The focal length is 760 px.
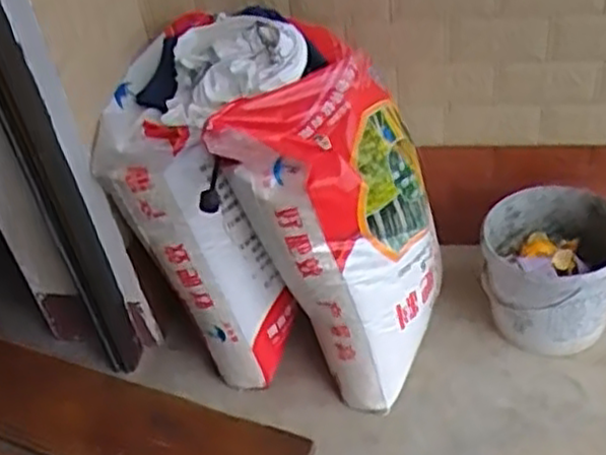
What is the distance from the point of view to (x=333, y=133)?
1.29m

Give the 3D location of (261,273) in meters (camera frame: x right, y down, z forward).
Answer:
(-0.080, 0.088, 1.454)

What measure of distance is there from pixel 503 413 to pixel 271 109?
2.366ft

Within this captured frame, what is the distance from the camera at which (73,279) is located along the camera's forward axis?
1.60 m

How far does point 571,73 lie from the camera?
150.5 cm

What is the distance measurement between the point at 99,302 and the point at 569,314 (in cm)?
95.7

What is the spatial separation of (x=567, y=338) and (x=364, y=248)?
0.49 meters

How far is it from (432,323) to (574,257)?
0.33 meters

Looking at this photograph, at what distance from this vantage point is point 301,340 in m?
1.52

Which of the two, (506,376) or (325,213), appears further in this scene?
(506,376)

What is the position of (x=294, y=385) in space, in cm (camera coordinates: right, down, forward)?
(-1.7, 32.5, 156.5)

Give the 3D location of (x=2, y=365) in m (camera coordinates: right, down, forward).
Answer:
(-0.418, 0.191, 1.064)

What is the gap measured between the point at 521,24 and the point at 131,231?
0.85m

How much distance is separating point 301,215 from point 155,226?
0.28 m

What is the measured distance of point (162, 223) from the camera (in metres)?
1.36

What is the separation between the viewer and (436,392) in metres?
1.50

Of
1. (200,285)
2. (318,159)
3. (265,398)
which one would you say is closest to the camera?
(318,159)

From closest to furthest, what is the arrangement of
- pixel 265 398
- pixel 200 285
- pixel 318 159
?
1. pixel 318 159
2. pixel 200 285
3. pixel 265 398

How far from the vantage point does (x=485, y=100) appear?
1.57m

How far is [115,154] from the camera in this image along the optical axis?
4.148 feet

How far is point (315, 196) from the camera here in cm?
126.4

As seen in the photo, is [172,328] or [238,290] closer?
[238,290]
